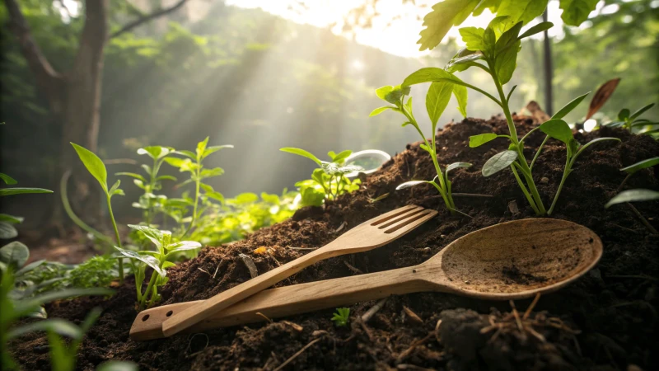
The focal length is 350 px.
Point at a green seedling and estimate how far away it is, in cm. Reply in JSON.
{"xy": [109, 192], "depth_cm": 24.9}
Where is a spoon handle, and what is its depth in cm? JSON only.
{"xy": [288, 301], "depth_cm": 18.7}
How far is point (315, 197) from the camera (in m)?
0.301
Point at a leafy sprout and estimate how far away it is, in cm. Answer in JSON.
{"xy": [154, 262], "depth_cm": 20.7}
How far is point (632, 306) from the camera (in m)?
0.163
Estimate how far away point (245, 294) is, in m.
0.192
